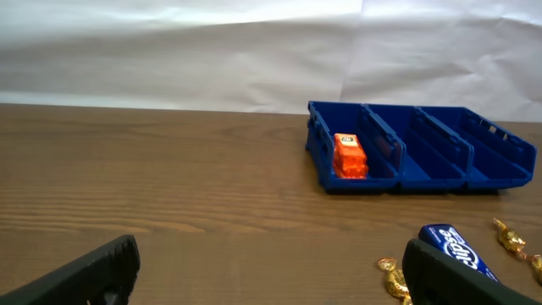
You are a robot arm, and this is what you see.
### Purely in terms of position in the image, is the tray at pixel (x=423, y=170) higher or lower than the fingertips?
Higher

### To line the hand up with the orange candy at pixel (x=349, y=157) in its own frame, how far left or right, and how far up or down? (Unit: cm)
Right by 10.5 centimetres and down by 11.2 centimetres

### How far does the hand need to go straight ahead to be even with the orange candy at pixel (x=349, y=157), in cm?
Around 29.7 centimetres

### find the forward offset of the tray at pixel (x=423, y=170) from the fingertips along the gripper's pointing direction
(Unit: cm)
Around 34.0 centimetres

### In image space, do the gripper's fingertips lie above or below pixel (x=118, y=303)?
Above

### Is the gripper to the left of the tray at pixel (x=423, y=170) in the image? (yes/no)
Yes

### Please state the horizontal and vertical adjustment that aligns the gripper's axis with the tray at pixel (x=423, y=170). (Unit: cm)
Right by 24.3 centimetres and down by 15.6 centimetres

